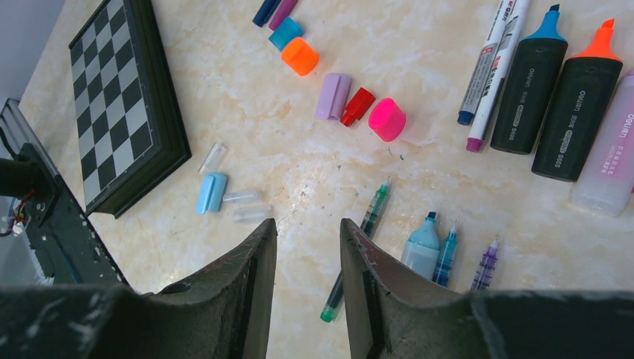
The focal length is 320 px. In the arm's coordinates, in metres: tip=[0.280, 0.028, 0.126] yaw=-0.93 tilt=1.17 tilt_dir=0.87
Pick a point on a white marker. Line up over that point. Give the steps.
White marker: pixel (496, 78)
Where the gripper would land: (383, 241)
Error right in the image ≈ 0.090 m
Error up in the image ≈ 0.106 m
Image right, in the arm's axes = (cos(yaw), sin(yaw)) = (cos(-0.93), sin(-0.93)) = (0.598, -0.802)
Image up, in the arm's axes = (-sin(yaw), cos(yaw)) = (0.802, 0.598)
Move = error right × image right + error up × image up = 0.090 × (0.598, -0.802) + 0.106 × (0.802, 0.598) = (0.139, -0.009) m
Goal = tip + move = (0.280, 0.028) + (0.139, -0.009) = (0.419, 0.019) m
Distance to move = √(0.139² + (-0.009)²) = 0.139 m
Already lined up (within 0.02 m)? 0.139 ≥ 0.02, so no
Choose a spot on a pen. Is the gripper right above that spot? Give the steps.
Pen: pixel (377, 205)
Where the gripper would land: (383, 241)
Error right in the image ≈ -0.002 m
Error up in the image ≈ 0.028 m
Image right, in the arm's axes = (cos(yaw), sin(yaw)) = (cos(-0.93), sin(-0.93)) = (0.598, -0.802)
Image up, in the arm's axes = (-sin(yaw), cos(yaw)) = (0.802, 0.598)
Move = error right × image right + error up × image up = -0.002 × (0.598, -0.802) + 0.028 × (0.802, 0.598) = (0.021, 0.018) m
Goal = tip + move = (0.280, 0.028) + (0.021, 0.018) = (0.301, 0.046) m
Distance to move = √(0.021² + 0.018²) = 0.028 m
Lined up (within 0.02 m)? 0.028 ≥ 0.02, so no
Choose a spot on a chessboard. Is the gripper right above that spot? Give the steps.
Chessboard: pixel (133, 137)
Where the gripper would land: (383, 241)
Error right in the image ≈ -0.284 m
Error up in the image ≈ 0.126 m
Image right, in the arm's axes = (cos(yaw), sin(yaw)) = (cos(-0.93), sin(-0.93)) = (0.598, -0.802)
Image up, in the arm's axes = (-sin(yaw), cos(yaw)) = (0.802, 0.598)
Move = error right × image right + error up × image up = -0.284 × (0.598, -0.802) + 0.126 × (0.802, 0.598) = (-0.069, 0.303) m
Goal = tip + move = (0.280, 0.028) + (-0.069, 0.303) = (0.211, 0.331) m
Distance to move = √((-0.069)² + 0.303²) = 0.311 m
Lined up (within 0.02 m)? 0.311 ≥ 0.02, so no
